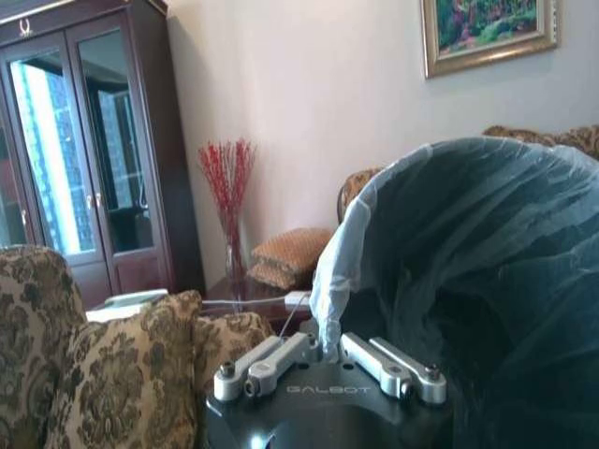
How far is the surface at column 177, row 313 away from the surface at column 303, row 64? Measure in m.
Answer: about 1.68 m
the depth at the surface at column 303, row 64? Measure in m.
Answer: about 2.13 m
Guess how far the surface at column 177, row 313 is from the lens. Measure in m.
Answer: about 0.87 m
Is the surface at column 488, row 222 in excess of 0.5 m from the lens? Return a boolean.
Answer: false
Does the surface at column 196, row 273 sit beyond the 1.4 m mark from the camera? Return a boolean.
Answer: true
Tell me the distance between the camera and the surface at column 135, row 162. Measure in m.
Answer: about 1.98 m
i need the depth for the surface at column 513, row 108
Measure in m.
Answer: about 1.99 m
